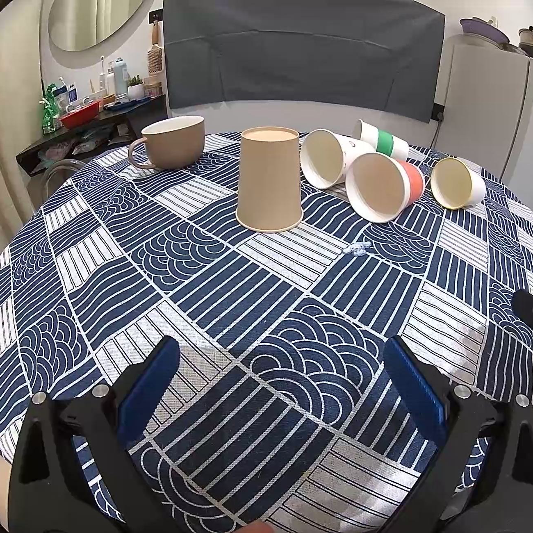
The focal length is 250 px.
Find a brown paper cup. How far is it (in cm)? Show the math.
Position in the image: (268, 185)
Edge pixels: (239, 179), (299, 179)
Size in pixels = 299 - 239 = 60 px
True size ≈ 5.4 cm
Distance = focal length * true size / size in pixels = 250 * 5.4 / 60 = 22.5 cm
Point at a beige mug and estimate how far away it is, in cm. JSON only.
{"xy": [174, 141], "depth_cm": 30.2}
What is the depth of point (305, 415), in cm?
12.5
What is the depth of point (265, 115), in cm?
89.9
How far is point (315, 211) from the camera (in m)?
0.268
